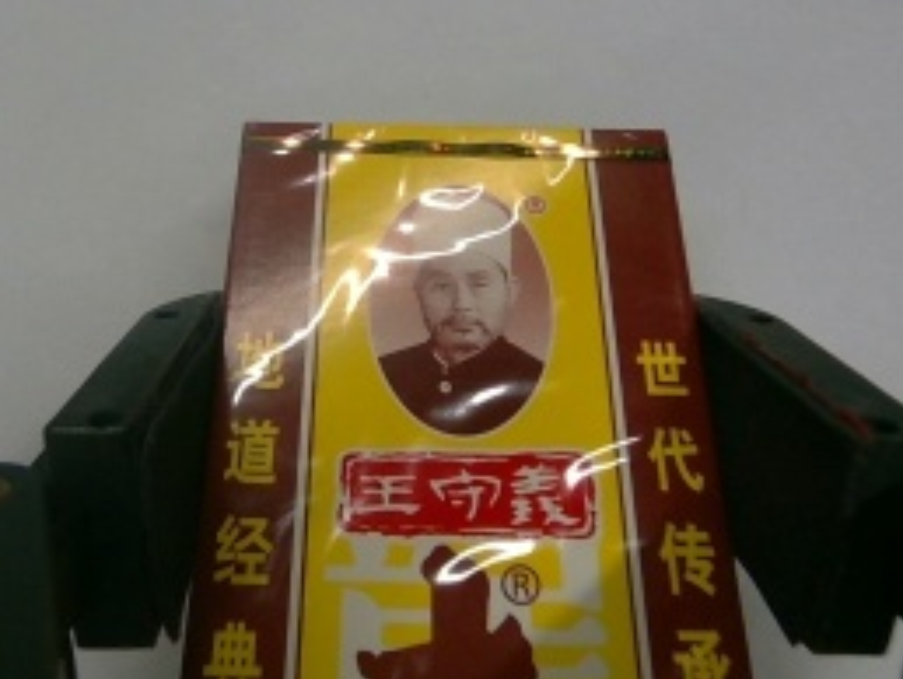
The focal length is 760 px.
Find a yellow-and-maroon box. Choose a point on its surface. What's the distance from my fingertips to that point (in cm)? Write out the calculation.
Where the fingertips would meet: pixel (443, 355), depth: about 11.4 cm
Yellow-and-maroon box: pixel (467, 558), depth: about 7.2 cm
Forward = object depth - fingertip depth = 7.2 - 11.4 = -4.2 cm
Right of the fingertips: about -0.1 cm
Down from the fingertips: about 1.7 cm
Straight-line distance = sqrt(forward^2 + right^2 + down^2) = sqrt((-4.2)^2 + (-0.1)^2 + 1.7^2) = 4.5 cm
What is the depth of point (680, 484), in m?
0.076
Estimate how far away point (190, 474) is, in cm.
7.6
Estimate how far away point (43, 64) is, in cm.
14.2
